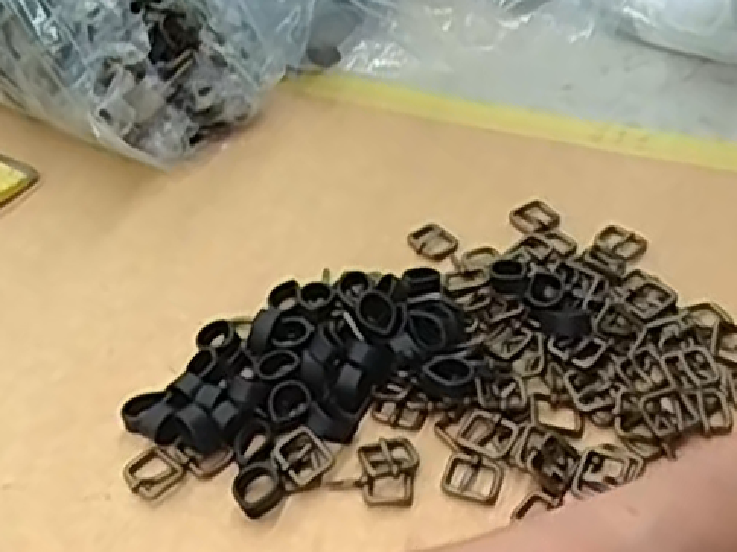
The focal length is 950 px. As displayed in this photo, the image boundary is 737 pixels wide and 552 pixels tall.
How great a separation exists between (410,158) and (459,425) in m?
0.196

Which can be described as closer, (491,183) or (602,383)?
(602,383)

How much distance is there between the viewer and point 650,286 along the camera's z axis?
1.471 feet

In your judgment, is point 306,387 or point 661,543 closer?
point 661,543

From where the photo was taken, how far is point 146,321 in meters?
0.446

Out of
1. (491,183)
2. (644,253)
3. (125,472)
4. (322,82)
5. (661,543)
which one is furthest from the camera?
(322,82)

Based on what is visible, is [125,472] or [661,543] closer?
[661,543]

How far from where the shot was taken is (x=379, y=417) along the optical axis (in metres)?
0.401

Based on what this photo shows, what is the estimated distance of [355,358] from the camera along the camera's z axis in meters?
0.399

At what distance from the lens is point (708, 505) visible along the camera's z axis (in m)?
0.269

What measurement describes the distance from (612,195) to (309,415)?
8.40 inches

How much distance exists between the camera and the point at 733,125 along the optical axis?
0.550 meters

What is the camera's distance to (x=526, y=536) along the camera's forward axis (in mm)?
246

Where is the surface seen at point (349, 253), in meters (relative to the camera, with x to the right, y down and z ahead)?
(-0.010, -0.011, 0.477)

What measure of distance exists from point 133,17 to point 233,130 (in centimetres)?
8.3

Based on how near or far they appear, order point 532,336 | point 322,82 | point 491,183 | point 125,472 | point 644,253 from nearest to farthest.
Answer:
point 125,472
point 532,336
point 644,253
point 491,183
point 322,82

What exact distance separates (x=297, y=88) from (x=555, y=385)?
0.892ft

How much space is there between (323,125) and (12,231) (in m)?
0.185

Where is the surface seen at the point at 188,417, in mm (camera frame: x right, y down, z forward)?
(-73, 57, 383)

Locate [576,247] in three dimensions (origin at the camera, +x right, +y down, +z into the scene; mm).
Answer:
(102, -14, 470)

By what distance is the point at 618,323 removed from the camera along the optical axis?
42.7 cm

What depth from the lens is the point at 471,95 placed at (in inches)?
22.72

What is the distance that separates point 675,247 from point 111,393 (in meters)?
0.275
